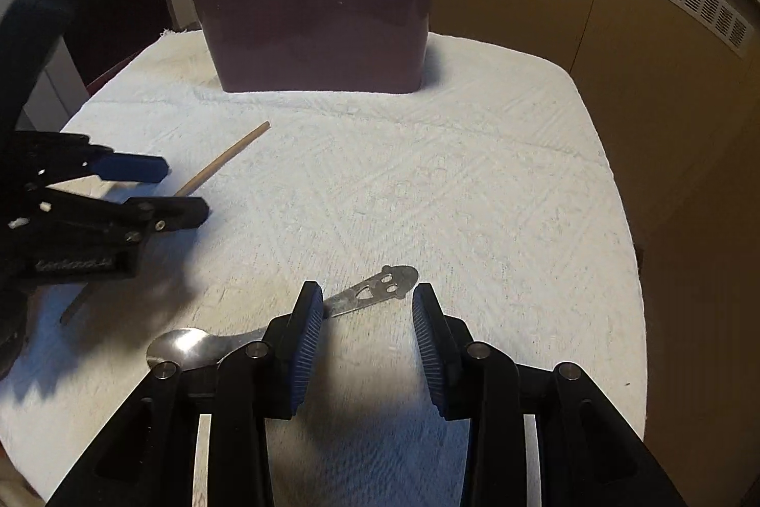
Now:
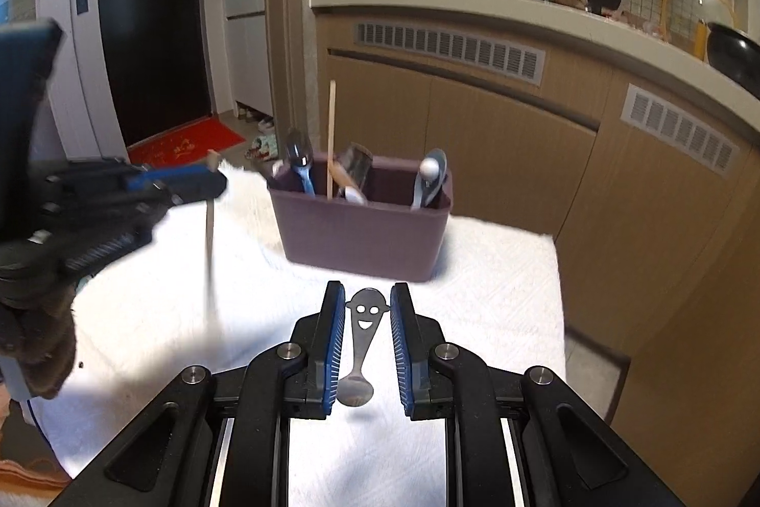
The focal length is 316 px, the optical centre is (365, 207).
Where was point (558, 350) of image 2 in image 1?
[610, 183]
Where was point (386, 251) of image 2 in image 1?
[352, 39]
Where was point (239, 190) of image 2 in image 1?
[179, 46]
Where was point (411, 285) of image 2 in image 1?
[393, 94]
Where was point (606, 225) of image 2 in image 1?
[614, 87]
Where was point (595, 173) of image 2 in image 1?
[598, 27]
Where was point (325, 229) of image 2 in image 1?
[263, 20]
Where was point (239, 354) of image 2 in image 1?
hidden
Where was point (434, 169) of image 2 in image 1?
out of view
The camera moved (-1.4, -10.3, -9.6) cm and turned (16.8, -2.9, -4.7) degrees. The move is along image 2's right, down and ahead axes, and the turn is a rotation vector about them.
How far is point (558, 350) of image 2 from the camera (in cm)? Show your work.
Same point in image 1: (610, 183)
Lens distortion: too large to triangulate
Depth ≈ 26.4 cm
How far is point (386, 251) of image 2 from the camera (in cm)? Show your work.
Same point in image 1: (352, 39)
Lens distortion: too large to triangulate
Depth ≈ 32.7 cm
